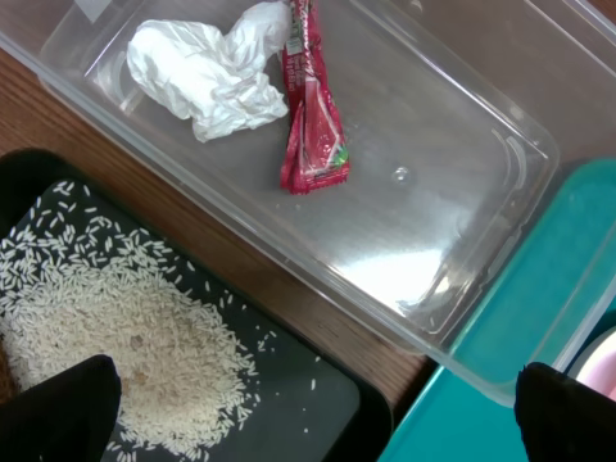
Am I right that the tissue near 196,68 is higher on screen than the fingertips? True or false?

True

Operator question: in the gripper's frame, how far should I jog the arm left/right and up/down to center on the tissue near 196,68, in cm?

6.5 centimeters left, 5.3 centimeters up

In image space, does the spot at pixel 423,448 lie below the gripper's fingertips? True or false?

True

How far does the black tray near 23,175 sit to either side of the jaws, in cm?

17.0 centimeters left

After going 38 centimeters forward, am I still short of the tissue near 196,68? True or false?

False

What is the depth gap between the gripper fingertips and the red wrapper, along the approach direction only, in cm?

17.9 centimeters

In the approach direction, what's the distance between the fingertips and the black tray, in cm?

15.7 centimeters

